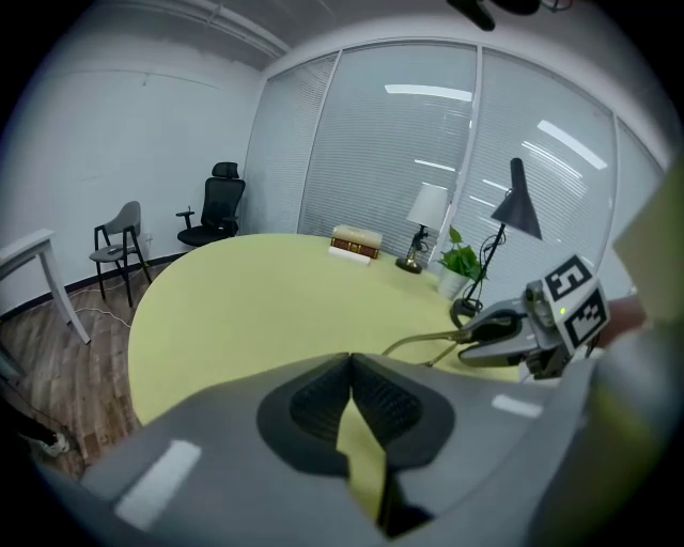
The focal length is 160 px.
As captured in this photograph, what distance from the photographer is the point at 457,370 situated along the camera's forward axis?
22.6cm

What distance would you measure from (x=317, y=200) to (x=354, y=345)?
1.187 m

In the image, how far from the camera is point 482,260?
0.754 meters

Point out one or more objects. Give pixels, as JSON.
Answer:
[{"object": "glasses", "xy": [436, 338]}]

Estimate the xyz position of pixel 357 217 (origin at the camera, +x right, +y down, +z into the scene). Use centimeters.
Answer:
(8.1, -37.8, 106.6)

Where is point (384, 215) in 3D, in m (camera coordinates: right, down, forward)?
(0.244, -0.364, 0.973)

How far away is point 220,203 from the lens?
57.93 inches

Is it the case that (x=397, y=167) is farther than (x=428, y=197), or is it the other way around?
(x=397, y=167)

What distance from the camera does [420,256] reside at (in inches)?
36.39

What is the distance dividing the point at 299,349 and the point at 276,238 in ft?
1.905

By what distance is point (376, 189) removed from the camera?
95.4 cm

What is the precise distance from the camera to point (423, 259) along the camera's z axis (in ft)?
3.016

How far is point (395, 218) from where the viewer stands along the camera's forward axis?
0.941 meters

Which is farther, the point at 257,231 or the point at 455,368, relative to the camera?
the point at 257,231

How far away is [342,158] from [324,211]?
1.338 ft

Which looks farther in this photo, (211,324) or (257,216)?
(257,216)

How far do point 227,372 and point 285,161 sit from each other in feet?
5.388

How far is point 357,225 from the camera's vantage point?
1081 millimetres
